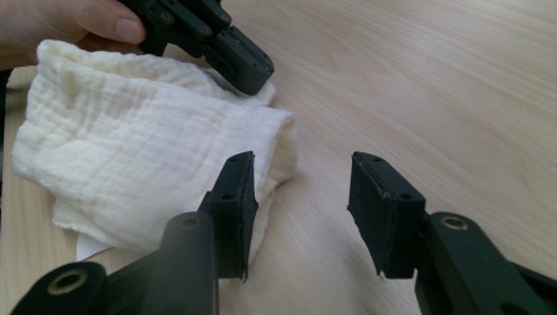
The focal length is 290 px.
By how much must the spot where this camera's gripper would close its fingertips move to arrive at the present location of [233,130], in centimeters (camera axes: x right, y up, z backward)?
(-2.9, 1.9, -1.7)

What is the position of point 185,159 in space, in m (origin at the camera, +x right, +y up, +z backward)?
(-0.039, -0.001, -0.122)

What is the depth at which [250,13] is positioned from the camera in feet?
0.92

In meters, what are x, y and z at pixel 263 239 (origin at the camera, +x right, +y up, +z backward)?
(-0.007, -0.040, -0.140)

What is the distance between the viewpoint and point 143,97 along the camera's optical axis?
13.8 centimetres

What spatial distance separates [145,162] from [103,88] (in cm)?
4.6

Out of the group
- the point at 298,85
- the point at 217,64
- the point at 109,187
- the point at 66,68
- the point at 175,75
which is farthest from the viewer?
the point at 298,85

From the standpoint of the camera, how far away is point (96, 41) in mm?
191

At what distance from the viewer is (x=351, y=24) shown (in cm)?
23.6

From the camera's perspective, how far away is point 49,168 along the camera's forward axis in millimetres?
122

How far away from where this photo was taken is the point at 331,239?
13.4 cm

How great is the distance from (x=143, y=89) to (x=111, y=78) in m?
0.02

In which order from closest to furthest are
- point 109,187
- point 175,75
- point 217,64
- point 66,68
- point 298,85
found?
point 109,187 < point 66,68 < point 175,75 < point 217,64 < point 298,85

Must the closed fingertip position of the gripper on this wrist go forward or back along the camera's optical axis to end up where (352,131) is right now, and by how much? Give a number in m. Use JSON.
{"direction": "forward", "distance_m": 0.057}

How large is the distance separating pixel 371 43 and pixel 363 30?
0.02 metres

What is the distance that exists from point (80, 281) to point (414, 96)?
0.604ft

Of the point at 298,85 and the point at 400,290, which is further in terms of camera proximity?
the point at 298,85

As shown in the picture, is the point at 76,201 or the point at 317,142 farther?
the point at 317,142

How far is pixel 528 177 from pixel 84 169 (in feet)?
0.66

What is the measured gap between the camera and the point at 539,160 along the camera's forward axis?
137 millimetres

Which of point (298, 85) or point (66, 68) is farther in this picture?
point (298, 85)

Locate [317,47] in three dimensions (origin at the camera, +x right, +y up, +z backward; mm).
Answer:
(31, 86, -225)

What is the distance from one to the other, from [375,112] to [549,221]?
9.5 centimetres

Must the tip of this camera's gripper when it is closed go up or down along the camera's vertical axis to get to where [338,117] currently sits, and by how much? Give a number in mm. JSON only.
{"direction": "up", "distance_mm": 31}

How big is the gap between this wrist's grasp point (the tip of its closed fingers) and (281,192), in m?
0.04

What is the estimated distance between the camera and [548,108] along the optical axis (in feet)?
0.51

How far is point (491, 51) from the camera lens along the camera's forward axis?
187 millimetres
